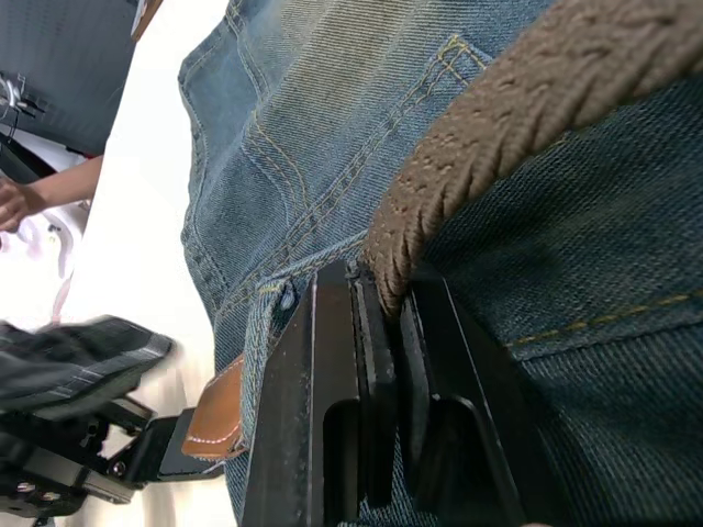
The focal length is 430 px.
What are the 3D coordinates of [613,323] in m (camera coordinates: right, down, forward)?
(0.044, 0.011, 0.070)

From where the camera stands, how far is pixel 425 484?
6.3 cm

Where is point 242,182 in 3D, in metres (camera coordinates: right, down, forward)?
(-0.046, -0.033, 0.188)

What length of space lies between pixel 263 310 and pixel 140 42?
2.222ft

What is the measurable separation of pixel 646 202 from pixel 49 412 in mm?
177

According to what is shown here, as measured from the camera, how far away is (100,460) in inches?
6.71

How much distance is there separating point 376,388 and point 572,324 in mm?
38

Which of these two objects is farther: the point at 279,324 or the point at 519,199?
the point at 279,324

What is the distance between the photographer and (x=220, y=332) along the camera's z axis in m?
0.170

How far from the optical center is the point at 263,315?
4.75 inches

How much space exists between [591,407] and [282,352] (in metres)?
0.051

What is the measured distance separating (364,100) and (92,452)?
0.556ft

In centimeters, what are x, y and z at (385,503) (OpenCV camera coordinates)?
(0.6, 3.7, 6.5)

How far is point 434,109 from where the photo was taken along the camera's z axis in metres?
0.114

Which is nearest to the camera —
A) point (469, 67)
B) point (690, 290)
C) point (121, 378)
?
point (690, 290)

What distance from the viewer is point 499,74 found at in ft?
0.209

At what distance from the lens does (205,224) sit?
0.202 metres

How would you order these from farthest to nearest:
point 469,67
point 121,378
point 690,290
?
point 121,378, point 469,67, point 690,290

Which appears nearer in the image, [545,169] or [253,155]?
[545,169]

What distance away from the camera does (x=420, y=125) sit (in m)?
0.116

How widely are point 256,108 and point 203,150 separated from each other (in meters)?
0.076

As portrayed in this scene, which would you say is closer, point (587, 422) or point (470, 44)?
point (587, 422)

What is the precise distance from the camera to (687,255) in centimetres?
6.6
